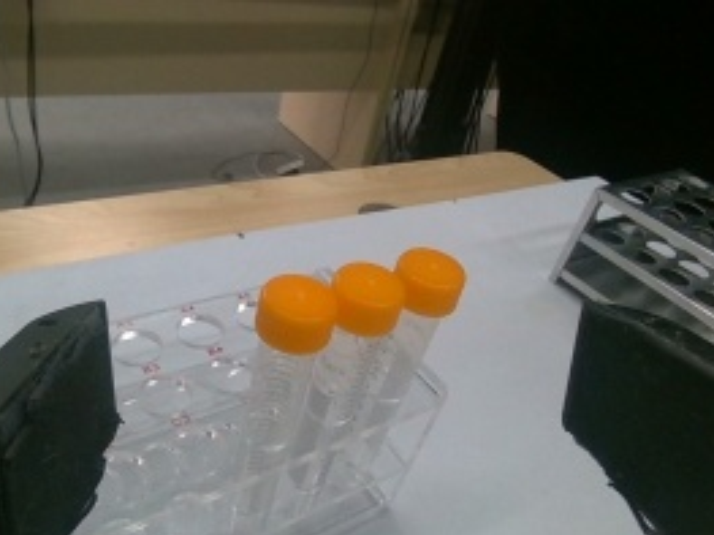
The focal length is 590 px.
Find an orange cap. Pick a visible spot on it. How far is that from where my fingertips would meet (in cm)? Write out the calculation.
Where the fingertips would meet: at (331, 336), depth ≈ 11.2 cm
Orange cap: at (433, 278), depth ≈ 17.1 cm
Forward = object depth − fingertip depth = 17.1 − 11.2 = 5.9 cm
Right of the fingertips ≈ 3.5 cm
Down from the fingertips ≈ -1.6 cm
Straight-line distance = √(forward² + right² + down²) = √(5.9² + 3.5² + (-1.6)²) = 7.0 cm
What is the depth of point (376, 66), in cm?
169.3
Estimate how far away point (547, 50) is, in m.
1.293
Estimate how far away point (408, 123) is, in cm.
180.7
